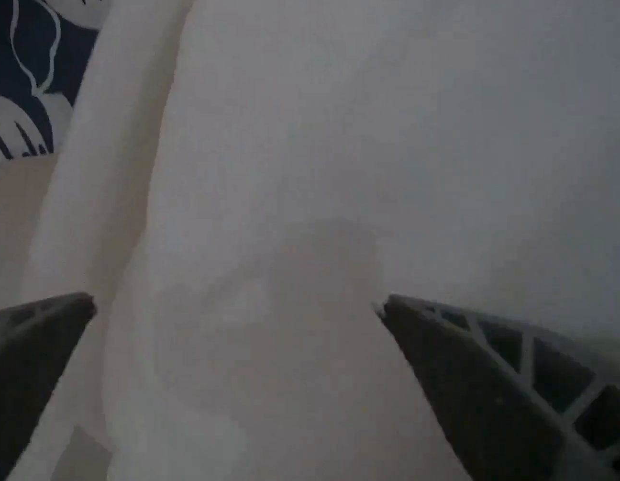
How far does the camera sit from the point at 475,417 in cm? 8.9 centimeters
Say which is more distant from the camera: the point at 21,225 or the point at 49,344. the point at 21,225
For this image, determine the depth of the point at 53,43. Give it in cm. 27.5 centimeters
